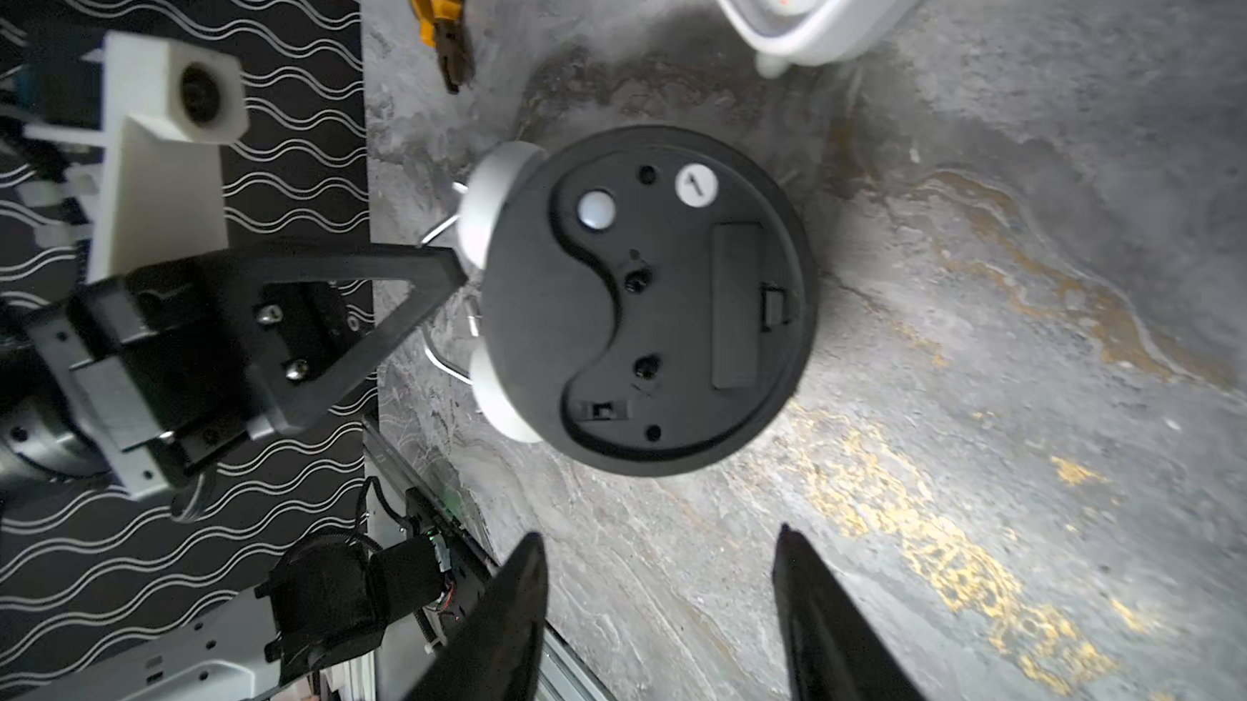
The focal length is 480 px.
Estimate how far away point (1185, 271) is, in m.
0.128
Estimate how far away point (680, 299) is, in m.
0.156
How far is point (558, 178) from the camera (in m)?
0.150
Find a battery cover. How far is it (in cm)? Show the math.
Pixel: (737, 308)
Endpoints: (734, 388), (737, 223)
Size in pixels = √((737 - 734)² + (388 - 223)²) = 165 px
Physical size ≈ 5.0 cm
Distance from the camera = focal length · physical size / size in pixels = 480 · 5.0 / 165 = 14.5 cm
